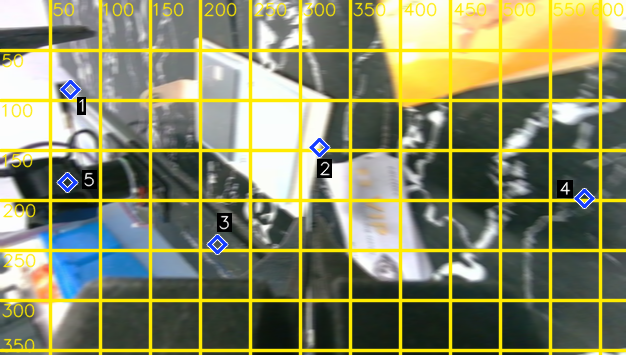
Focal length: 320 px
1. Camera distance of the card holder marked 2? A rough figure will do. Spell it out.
Nine inches.
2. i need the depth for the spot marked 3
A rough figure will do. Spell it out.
Sixteen inches.
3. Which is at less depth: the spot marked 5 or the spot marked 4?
The spot marked 4.
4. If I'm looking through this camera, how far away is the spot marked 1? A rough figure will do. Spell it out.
Twenty-four inches.
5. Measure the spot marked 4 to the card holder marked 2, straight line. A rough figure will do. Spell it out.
Six inches.
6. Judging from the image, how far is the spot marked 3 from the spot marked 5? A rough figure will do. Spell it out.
Nine inches.
